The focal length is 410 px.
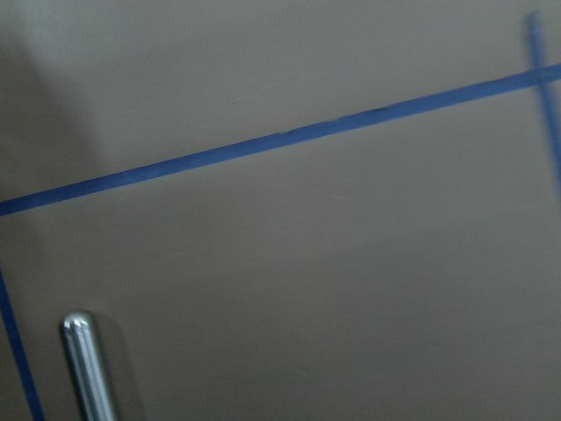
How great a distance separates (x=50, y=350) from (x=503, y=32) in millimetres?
381

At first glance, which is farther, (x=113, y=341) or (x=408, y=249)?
(x=113, y=341)

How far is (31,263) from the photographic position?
297 mm

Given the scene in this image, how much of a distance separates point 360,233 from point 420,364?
0.099m

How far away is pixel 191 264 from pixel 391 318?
14.3cm

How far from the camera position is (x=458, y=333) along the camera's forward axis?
276 millimetres

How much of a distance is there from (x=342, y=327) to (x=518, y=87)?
19.4 centimetres

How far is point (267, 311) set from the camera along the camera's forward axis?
0.285m

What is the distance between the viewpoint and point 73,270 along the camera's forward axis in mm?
294

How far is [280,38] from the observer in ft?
0.881

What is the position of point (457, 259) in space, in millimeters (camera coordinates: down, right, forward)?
(31, 117, 272)

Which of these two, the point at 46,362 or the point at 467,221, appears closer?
the point at 467,221

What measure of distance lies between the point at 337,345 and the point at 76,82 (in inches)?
10.10

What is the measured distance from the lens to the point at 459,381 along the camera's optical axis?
0.913 ft

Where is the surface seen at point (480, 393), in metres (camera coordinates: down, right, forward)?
(0.123, 0.136, 0.278)

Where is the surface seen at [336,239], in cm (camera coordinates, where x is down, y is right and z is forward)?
(1.8, 3.7, 27.7)

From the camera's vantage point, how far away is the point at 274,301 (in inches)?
11.17

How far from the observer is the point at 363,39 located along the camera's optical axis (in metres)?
0.264

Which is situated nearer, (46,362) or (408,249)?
(408,249)

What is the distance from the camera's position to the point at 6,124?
28.9 centimetres

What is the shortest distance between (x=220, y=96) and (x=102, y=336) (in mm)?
191
